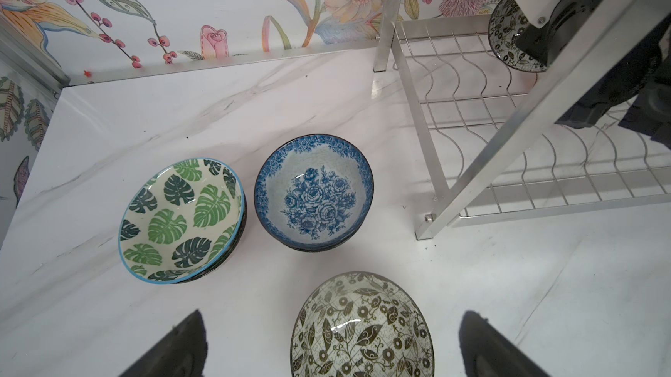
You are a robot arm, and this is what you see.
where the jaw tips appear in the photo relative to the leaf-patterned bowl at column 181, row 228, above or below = below
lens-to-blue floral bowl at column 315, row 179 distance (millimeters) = 302
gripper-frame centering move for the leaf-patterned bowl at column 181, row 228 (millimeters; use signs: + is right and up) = [-168, -87]
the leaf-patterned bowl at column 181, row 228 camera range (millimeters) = 287
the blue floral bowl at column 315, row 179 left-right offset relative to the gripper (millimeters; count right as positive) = -21
